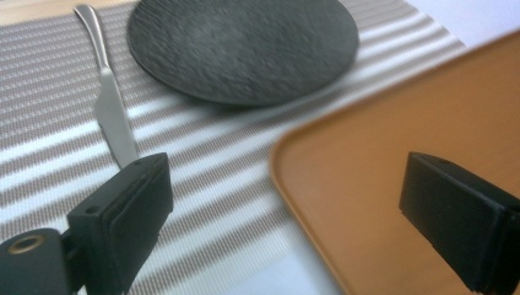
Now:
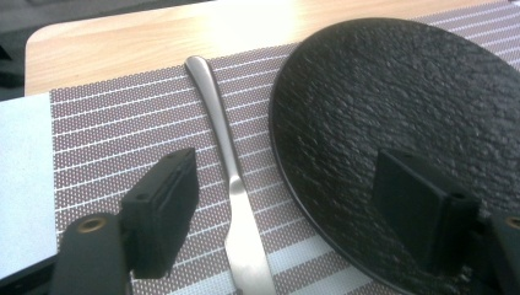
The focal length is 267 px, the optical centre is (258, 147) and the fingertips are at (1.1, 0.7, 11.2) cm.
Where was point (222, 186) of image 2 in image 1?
[96, 76]
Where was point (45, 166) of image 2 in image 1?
out of view
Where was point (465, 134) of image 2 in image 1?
[285, 30]
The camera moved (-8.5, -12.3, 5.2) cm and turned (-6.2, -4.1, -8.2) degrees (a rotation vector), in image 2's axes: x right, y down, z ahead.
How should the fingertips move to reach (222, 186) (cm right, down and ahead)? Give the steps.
In image 1: (96, 76)
Lens distortion: small
Corrected for the turn = (96, 76) rotated by (6.2, 4.1, 8.2) degrees = (129, 26)
Disparity in y = 26 - 186 = -160 px
Pixels from centre = 26 - 147 = -121 px
Depth = (focal length × move down - pixels from centre × move ahead) / disparity = (267 × (-12.3) - (-121) × 5.2) / (-160) = (-3284.1 - (-629.2)) / (-160) = -2654.9 / (-160) = 16.6 cm
Right of the camera = (x - centre x) × depth / focal length = (222 - 258) × 16.6 / 267 = -2.2 cm
Down from the camera = (y - centre y) × depth / focal length = (186 - 147) × 16.6 / 267 = 2.4 cm
From the fingertips = (right, down, depth) - fingertips = (-2.2, 2.4, 16.6) - (1.1, 0.7, 11.2) = (-3.3, 1.7, 5.4) cm
Between the fingers? no
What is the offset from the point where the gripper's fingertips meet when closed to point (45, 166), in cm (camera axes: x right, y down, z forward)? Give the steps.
In image 1: out of view, so can't triangulate
Estimated depth ≈ 16.0 cm
Right of the camera = (x - centre x) × depth / focal length = (45 - 258) × 16.0 / 267 = -12.8 cm
Down from the camera = (y - centre y) × depth / focal length = (166 - 147) × 16.0 / 267 = 1.1 cm
From the fingertips = (right, down, depth) - fingertips = (-12.8, 1.1, 16.0) - (1.1, 0.7, 11.2) = (-13.9, 0.4, 4.8) cm
Between the fingers? no
